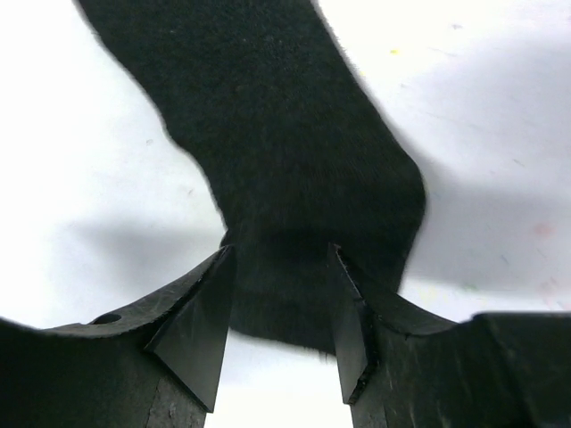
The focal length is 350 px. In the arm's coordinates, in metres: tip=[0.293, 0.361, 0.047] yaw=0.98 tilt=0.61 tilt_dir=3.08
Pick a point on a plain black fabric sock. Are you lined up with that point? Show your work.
Plain black fabric sock: pixel (252, 88)
Going straight down, the gripper lands at: (298, 235)
Gap right in the image ≈ -0.021 m
Gap up in the image ≈ 0.067 m
Image right, in the arm's axes = (cos(yaw), sin(yaw)) = (cos(0.98), sin(0.98)) = (0.557, 0.830)
Image up, in the arm's axes = (-sin(yaw), cos(yaw)) = (-0.830, 0.557)
Move = gap right · image right + gap up · image up = -0.021 · (0.557, 0.830) + 0.067 · (-0.830, 0.557) = (-0.067, 0.020) m
New position = tip + move = (0.293, 0.361) + (-0.067, 0.020) = (0.226, 0.381) m
Distance to move = √((-0.067)² + 0.020²) = 0.070 m
Lined up (within 0.02 m)? 0.070 ≥ 0.02, so no
